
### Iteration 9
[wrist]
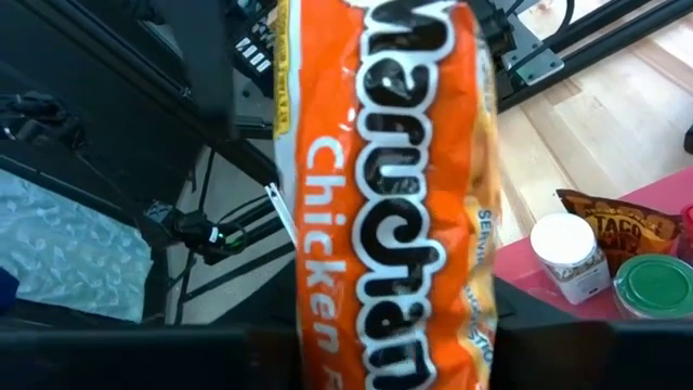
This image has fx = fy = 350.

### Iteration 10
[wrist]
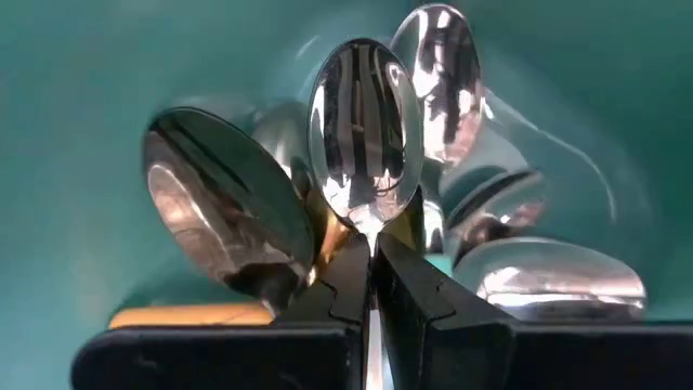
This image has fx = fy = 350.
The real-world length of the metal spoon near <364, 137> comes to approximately 5.6 cm.
